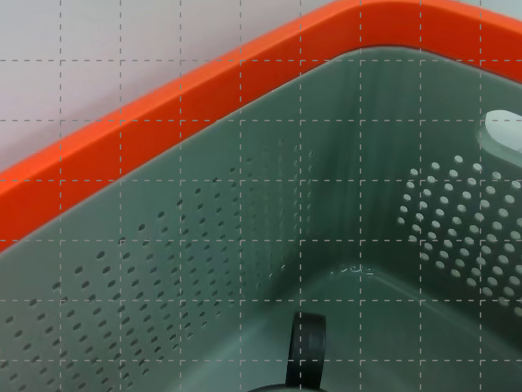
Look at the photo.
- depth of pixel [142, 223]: 23.5 cm
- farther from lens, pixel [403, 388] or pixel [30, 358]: pixel [403, 388]
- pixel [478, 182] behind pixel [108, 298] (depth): 4.5 cm
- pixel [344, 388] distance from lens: 32.9 cm
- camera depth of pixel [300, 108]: 26.8 cm
